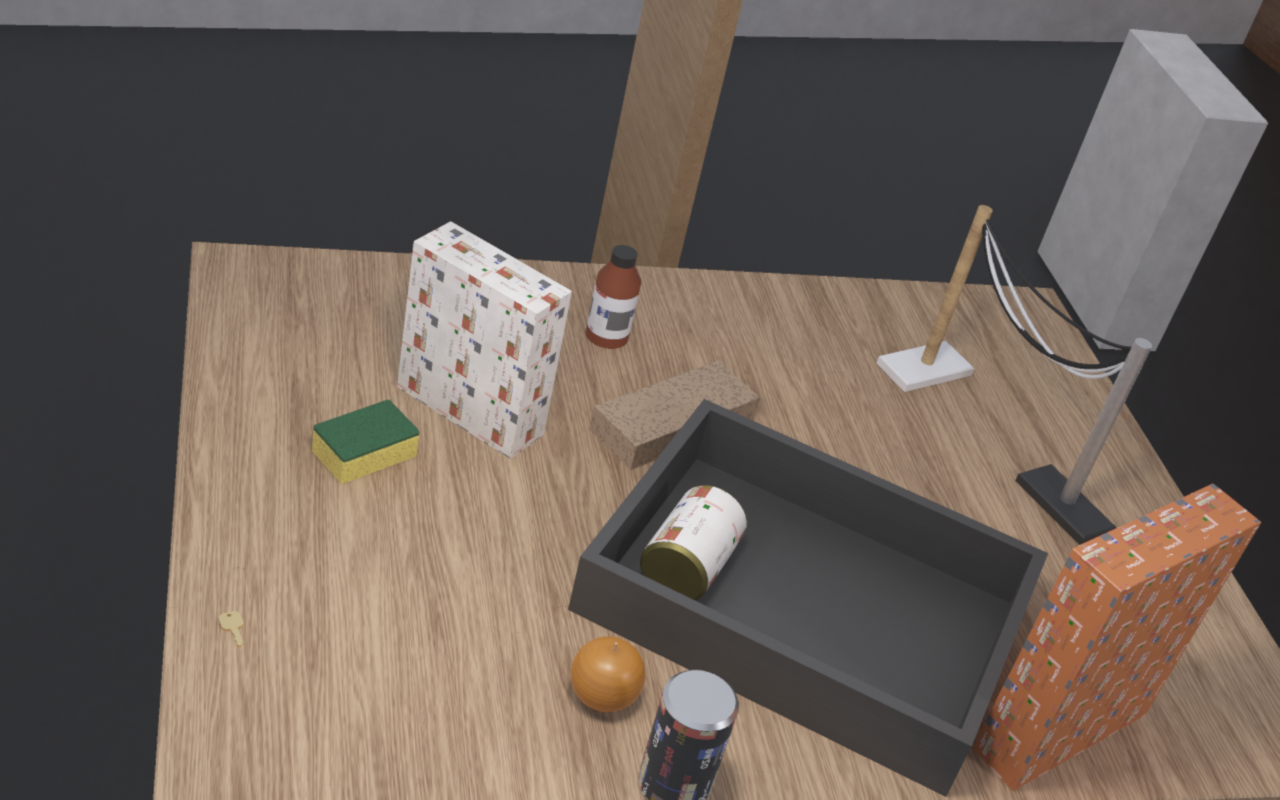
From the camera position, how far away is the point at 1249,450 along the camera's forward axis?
11.555ft

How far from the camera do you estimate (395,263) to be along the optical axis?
6.352 ft

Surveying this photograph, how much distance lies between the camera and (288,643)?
4.728 ft

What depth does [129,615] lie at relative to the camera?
2.561 meters

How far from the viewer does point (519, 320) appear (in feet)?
5.223

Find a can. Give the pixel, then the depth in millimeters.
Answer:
(695, 541), 1537 millimeters

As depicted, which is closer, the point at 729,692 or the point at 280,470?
the point at 729,692

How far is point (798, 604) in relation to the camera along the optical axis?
1601mm

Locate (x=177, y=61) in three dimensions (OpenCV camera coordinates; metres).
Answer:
(-1.173, -0.858, 3.964)

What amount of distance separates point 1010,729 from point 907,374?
590 millimetres

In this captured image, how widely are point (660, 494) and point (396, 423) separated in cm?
28.8

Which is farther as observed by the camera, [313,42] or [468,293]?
[313,42]

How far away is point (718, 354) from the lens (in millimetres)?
1915

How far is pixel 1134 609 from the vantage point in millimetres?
1347

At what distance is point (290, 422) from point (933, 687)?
0.725 m

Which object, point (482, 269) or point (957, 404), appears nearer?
point (482, 269)

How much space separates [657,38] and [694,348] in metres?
1.307

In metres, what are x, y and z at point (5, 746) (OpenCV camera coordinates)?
(-0.944, 0.516, 2.326)
